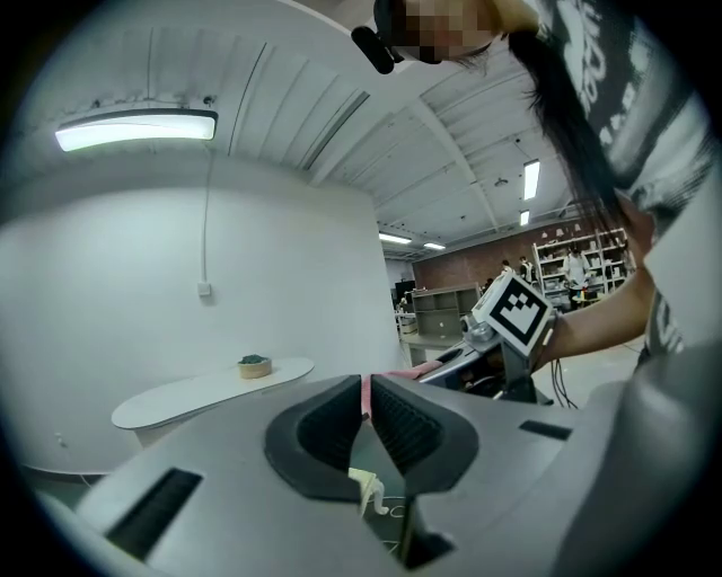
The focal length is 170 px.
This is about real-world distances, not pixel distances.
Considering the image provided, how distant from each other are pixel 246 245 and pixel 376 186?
1866 mm

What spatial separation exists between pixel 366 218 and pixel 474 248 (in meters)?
3.78

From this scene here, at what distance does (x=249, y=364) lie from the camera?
813mm

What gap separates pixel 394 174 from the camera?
1.95 meters

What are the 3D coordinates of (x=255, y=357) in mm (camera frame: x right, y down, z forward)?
(-635, 403, 881)

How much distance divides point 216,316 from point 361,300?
139.3 centimetres

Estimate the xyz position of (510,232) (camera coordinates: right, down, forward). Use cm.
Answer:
(412.8, -161.5, 367.6)

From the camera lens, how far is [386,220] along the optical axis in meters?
3.31

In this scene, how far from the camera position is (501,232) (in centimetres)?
384.1

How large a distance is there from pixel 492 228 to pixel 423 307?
12.296 feet

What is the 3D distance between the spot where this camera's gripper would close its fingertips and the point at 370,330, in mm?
1867

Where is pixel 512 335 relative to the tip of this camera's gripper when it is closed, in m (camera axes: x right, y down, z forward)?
(0.140, -0.010, 0.021)

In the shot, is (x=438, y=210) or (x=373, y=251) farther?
(x=438, y=210)

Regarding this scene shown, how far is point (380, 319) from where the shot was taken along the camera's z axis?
81.19 inches

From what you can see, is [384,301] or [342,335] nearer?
[342,335]

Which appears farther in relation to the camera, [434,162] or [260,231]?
[434,162]

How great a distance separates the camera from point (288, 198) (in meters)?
1.48

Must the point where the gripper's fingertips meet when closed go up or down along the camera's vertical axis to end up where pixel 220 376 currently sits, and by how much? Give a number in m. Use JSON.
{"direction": "down", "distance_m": 0.511}

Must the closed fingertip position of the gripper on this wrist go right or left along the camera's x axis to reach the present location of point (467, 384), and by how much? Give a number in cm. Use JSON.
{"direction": "right", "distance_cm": 10.8}

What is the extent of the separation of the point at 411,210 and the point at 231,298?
10.155 feet

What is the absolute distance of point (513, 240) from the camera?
3.65m

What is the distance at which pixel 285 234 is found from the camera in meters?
1.43

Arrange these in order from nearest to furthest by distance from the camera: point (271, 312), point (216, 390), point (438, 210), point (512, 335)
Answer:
point (512, 335), point (216, 390), point (271, 312), point (438, 210)

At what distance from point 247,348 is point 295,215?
125.8cm

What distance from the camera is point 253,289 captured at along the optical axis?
47.16 inches

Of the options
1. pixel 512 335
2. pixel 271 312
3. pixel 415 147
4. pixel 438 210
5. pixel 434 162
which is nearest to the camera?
pixel 512 335

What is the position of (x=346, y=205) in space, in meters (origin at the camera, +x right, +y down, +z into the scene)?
(-0.183, -1.064, 1.977)
